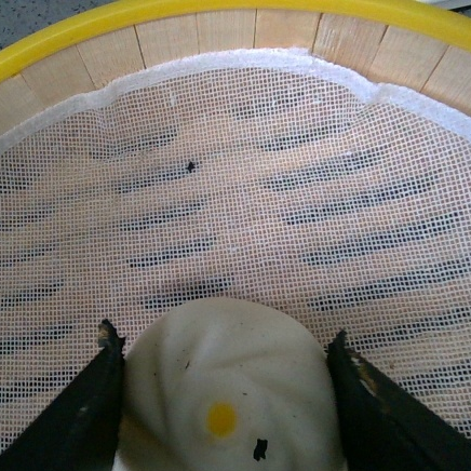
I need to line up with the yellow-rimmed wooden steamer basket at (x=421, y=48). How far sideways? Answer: Right by 5.3 cm
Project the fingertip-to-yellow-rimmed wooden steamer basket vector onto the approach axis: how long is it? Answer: 4.6 cm
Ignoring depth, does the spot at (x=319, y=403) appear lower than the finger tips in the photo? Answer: Yes
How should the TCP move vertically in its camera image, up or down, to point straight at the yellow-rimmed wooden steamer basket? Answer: Up
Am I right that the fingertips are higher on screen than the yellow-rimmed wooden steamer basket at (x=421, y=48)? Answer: No
